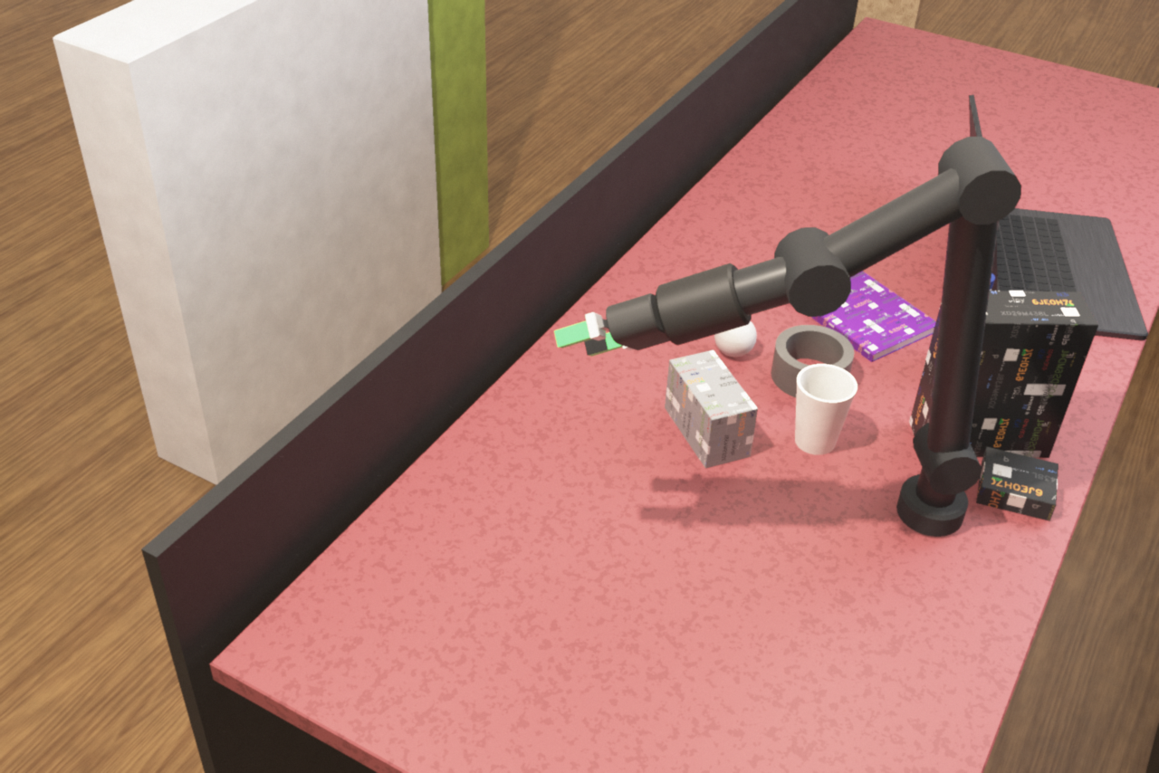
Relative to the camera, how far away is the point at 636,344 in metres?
1.232

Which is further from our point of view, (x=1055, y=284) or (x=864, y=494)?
(x=1055, y=284)

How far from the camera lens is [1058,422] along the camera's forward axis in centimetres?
152.2

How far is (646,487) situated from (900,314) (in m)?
0.509

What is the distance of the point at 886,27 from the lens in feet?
8.381

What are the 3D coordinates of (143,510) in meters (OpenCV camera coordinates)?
(-0.930, 0.264, 2.658)

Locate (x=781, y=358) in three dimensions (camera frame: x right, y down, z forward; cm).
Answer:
(26.3, -3.6, 162.2)

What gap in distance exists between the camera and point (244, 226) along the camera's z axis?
98.12 inches

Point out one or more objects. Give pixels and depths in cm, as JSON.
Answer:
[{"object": "ball", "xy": [737, 340], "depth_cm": 166.0}, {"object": "book", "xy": [877, 319], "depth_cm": 175.1}]

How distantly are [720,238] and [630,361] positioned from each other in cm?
34.4

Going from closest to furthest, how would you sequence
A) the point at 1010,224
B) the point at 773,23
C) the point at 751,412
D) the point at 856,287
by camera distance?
the point at 751,412, the point at 856,287, the point at 1010,224, the point at 773,23

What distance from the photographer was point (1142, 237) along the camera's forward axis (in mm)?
1966

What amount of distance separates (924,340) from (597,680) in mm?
750

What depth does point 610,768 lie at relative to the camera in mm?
1199

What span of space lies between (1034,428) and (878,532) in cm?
25.2

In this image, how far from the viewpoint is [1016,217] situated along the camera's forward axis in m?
1.975

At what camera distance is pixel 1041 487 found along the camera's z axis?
147.9 cm

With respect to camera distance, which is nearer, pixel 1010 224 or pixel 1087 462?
pixel 1087 462
